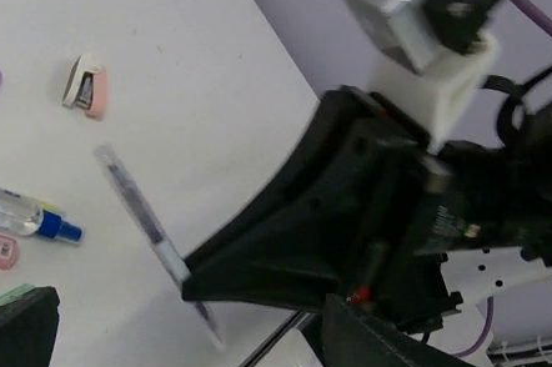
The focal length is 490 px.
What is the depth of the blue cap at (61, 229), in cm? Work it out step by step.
Real span ≈ 3.7 cm
Endpoints: (41, 222), (81, 237)
Apparent span = √((81 - 41)² + (237 - 222)²) = 43 px
Distance from the camera = focal length · real span / apparent span = 490 · 3.7 / 43 = 42.2 cm
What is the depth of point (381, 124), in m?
0.213
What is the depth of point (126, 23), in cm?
61.0
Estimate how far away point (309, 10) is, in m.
0.797
